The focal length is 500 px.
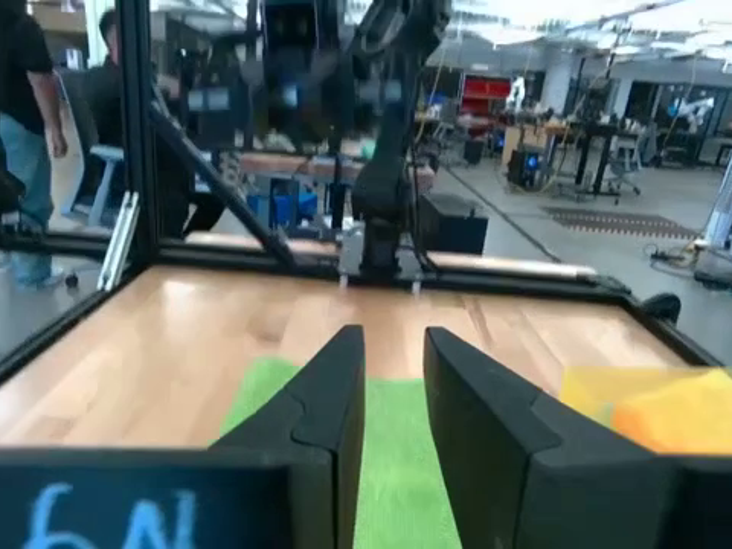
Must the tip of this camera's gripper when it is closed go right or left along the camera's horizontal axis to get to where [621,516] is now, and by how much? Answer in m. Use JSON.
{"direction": "right", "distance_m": 0.017}

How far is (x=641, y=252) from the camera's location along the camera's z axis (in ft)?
12.600

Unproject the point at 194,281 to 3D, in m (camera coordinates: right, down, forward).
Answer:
(-0.243, 0.010, 0.689)

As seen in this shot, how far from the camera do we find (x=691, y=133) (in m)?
4.852

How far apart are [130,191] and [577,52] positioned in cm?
498.5

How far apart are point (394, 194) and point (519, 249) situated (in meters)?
2.966

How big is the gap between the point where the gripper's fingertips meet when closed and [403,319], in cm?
53.7

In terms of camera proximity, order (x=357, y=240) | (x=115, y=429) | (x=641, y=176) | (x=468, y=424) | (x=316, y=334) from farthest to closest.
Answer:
(x=641, y=176) → (x=357, y=240) → (x=316, y=334) → (x=115, y=429) → (x=468, y=424)

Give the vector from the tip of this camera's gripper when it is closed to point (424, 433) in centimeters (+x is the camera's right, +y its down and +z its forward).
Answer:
(4.5, 11.7, 31.6)

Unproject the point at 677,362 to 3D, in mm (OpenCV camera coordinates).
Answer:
(369, 104, 603)

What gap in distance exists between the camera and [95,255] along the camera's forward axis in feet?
2.296

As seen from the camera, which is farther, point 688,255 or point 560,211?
point 560,211

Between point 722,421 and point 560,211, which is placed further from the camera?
point 560,211

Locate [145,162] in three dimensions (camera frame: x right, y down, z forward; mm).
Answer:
(-298, -152, 654)

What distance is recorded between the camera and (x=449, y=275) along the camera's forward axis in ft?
2.567

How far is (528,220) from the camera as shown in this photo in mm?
4243

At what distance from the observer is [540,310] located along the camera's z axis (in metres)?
0.722

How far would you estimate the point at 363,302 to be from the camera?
0.679 meters

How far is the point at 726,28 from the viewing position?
450.0 centimetres

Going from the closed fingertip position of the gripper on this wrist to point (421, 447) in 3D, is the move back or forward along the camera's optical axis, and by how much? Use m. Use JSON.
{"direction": "forward", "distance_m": 0.298}

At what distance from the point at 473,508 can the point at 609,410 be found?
14.35 inches

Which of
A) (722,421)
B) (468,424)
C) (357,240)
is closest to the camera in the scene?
(468,424)

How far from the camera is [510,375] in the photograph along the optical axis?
84mm

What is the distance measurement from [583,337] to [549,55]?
4776 mm

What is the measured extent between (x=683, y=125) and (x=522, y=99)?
1.552m

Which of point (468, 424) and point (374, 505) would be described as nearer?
point (468, 424)
